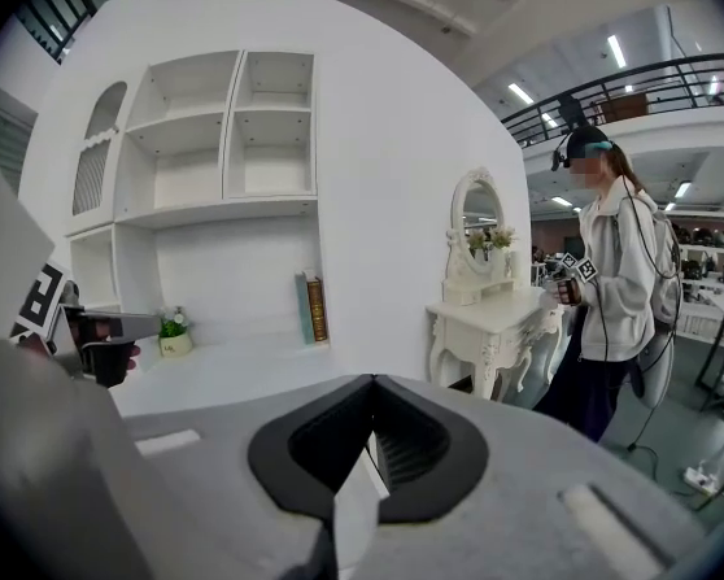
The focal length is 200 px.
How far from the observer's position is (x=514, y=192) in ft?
4.26

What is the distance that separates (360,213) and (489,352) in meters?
0.84

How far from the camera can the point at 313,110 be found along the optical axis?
505 mm

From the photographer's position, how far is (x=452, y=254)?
3.596 ft

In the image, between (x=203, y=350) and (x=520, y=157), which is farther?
(x=520, y=157)

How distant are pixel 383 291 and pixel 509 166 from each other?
1593 mm

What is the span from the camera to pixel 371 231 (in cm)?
90.2

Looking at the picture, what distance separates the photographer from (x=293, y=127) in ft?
1.90

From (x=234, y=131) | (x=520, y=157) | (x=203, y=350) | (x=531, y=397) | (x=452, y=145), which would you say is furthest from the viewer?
(x=520, y=157)

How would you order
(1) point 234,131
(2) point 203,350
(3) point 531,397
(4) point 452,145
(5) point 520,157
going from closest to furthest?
(1) point 234,131 < (2) point 203,350 < (4) point 452,145 < (3) point 531,397 < (5) point 520,157

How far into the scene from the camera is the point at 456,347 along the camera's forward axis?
935mm

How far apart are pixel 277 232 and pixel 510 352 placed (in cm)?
117.4

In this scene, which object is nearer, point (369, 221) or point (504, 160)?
point (369, 221)

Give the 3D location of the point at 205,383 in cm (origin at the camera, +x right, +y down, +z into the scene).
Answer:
(-45.8, 27.5, 46.8)

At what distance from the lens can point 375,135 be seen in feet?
2.69

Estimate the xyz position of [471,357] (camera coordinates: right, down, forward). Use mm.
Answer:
(515, 327, 830)

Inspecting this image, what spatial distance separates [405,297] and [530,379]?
1.49 metres

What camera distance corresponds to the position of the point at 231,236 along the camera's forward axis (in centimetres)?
70.1

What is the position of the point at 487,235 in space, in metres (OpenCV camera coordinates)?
(0.907, -0.392, 1.234)

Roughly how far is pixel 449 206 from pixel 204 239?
125.9cm

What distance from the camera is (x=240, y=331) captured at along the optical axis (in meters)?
0.76

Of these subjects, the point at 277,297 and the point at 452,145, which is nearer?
the point at 277,297
